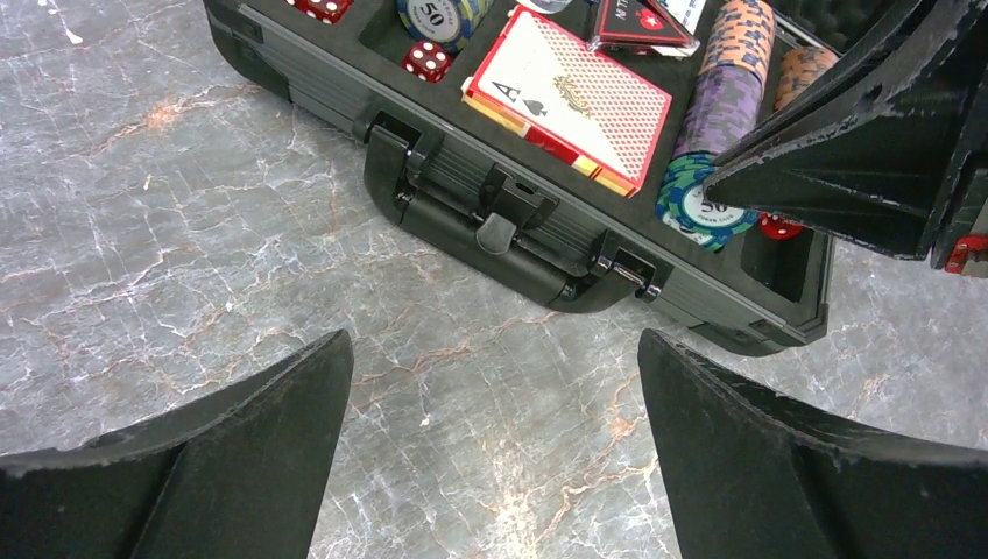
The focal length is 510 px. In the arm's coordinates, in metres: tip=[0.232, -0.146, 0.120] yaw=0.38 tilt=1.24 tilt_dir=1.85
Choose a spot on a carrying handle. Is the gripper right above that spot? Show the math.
Carrying handle: pixel (622, 276)
Spot straight below the gripper: (432, 390)
Offset right in the picture: about 0.074 m
Offset up in the picture: about 0.046 m
Picture right, in the arm's axes = (cos(yaw), sin(yaw)) = (cos(0.38), sin(0.38)) = (0.929, 0.371)
Picture up, in the arm's axes = (-sin(yaw), cos(yaw)) = (-0.371, 0.929)
Move = offset right * picture right + offset up * picture up = 0.074 * (0.929, 0.371) + 0.046 * (-0.371, 0.929) = (0.052, 0.070) m
Target = tip + move = (0.232, -0.146) + (0.052, 0.070) = (0.284, -0.076) m
Length of the move = sqrt(0.052^2 + 0.070^2) = 0.087 m
Lined up (within 0.02 m)? 0.087 >= 0.02, so no
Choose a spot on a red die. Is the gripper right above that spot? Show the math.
Red die: pixel (427, 61)
Spot straight below the gripper: (432, 390)
Offset right in the picture: about -0.019 m
Offset up in the picture: about 0.141 m
Picture right, in the arm's axes = (cos(yaw), sin(yaw)) = (cos(0.38), sin(0.38)) = (0.929, 0.371)
Picture up, in the arm's axes = (-sin(yaw), cos(yaw)) = (-0.371, 0.929)
Move = offset right * picture right + offset up * picture up = -0.019 * (0.929, 0.371) + 0.141 * (-0.371, 0.929) = (-0.070, 0.124) m
Target = tip + move = (0.232, -0.146) + (-0.070, 0.124) = (0.162, -0.022) m
Length of the move = sqrt((-0.070)^2 + 0.124^2) = 0.142 m
Lined up (within 0.02 m)? 0.142 >= 0.02, so no
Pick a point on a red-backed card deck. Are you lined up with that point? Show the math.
Red-backed card deck: pixel (550, 87)
Spot straight below the gripper: (432, 390)
Offset right in the picture: about 0.036 m
Offset up in the picture: about 0.129 m
Picture right, in the arm's axes = (cos(yaw), sin(yaw)) = (cos(0.38), sin(0.38)) = (0.929, 0.371)
Picture up, in the arm's axes = (-sin(yaw), cos(yaw)) = (-0.371, 0.929)
Move = offset right * picture right + offset up * picture up = 0.036 * (0.929, 0.371) + 0.129 * (-0.371, 0.929) = (-0.014, 0.133) m
Target = tip + move = (0.232, -0.146) + (-0.014, 0.133) = (0.218, -0.013) m
Length of the move = sqrt((-0.014)^2 + 0.133^2) = 0.134 m
Lined up (within 0.02 m)? 0.134 >= 0.02, so no
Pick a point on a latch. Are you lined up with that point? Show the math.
Latch: pixel (520, 209)
Spot straight below the gripper: (432, 390)
Offset right in the picture: about 0.026 m
Offset up in the picture: about 0.073 m
Picture right, in the arm's axes = (cos(yaw), sin(yaw)) = (cos(0.38), sin(0.38)) = (0.929, 0.371)
Picture up, in the arm's axes = (-sin(yaw), cos(yaw)) = (-0.371, 0.929)
Move = offset right * picture right + offset up * picture up = 0.026 * (0.929, 0.371) + 0.073 * (-0.371, 0.929) = (-0.003, 0.077) m
Target = tip + move = (0.232, -0.146) + (-0.003, 0.077) = (0.229, -0.069) m
Length of the move = sqrt((-0.003)^2 + 0.077^2) = 0.077 m
Lined up (within 0.02 m)? 0.077 >= 0.02, so no
